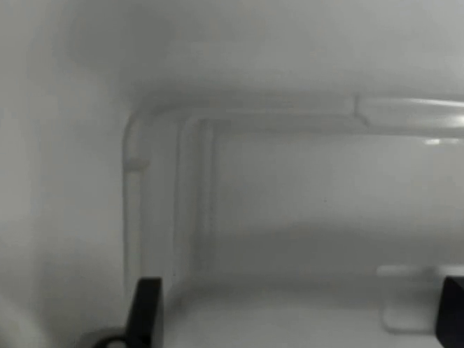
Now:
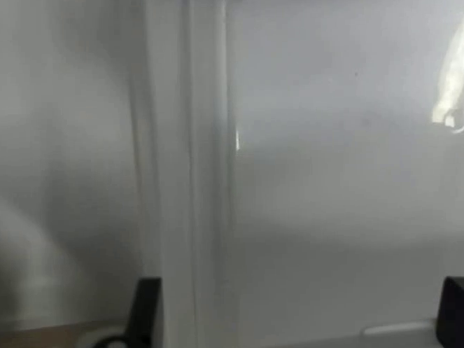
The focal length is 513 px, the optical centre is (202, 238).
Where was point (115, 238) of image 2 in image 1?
[98, 325]
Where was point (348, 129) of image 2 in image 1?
[314, 238]
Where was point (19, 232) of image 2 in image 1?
[8, 317]
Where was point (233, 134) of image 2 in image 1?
[210, 237]
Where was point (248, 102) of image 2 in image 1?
[224, 211]
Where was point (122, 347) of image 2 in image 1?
on the gripper
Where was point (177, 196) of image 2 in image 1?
hidden
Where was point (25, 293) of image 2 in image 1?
out of view
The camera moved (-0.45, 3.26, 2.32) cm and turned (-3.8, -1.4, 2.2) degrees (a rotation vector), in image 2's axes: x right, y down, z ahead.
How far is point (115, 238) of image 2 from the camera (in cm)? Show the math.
Match in image 1: (98, 325)
Lens distortion: small
Corrected for the turn = (98, 325) rotated by (3.8, 1.4, -2.2) degrees = (115, 294)
Parallax in y = 294 - 238 = 56 px
Pixels from centre = 294 - 238 = 56 px
Depth = (focal length * move down - pixels from centre * move ahead) / parallax = (513 * 3.26 - 56 * 2.32) / 56 = (1672.38 - 129.92) / 56 = 1542.46 / 56 = 27.5 cm
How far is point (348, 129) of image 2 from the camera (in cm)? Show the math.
Match in image 1: (314, 238)
Lens distortion: small
Corrected for the turn = (314, 238) rotated by (3.8, 1.4, -2.2) degrees = (327, 199)
Parallax in y = 199 - 129 = 70 px
Pixels from centre = 199 - 238 = -39 px
Depth = (focal length * move down - pixels from centre * move ahead) / parallax = (513 * 3.26 - (-39) * 2.32) / 70 = (1672.38 - (-90.48)) / 70 = 1762.86 / 70 = 25.2 cm
